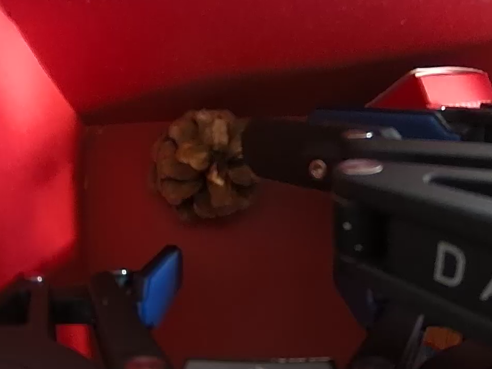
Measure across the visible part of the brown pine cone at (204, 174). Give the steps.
True size ~ 5.1 cm
Edge pixels: (192, 110), (213, 219)
Size in pixels = sqrt((213 - 192)**2 + (219 - 110)**2) = 111 px
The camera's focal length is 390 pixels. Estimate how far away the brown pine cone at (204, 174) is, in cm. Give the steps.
Distance = focal length * true size / size in pixels = 390 * 5.1 / 111 = 17.9 cm
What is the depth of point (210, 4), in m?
0.113
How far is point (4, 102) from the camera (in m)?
0.104
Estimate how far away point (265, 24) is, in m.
0.126
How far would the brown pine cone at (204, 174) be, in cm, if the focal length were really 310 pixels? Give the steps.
Distance = focal length * true size / size in pixels = 310 * 5.1 / 111 = 14.2 cm
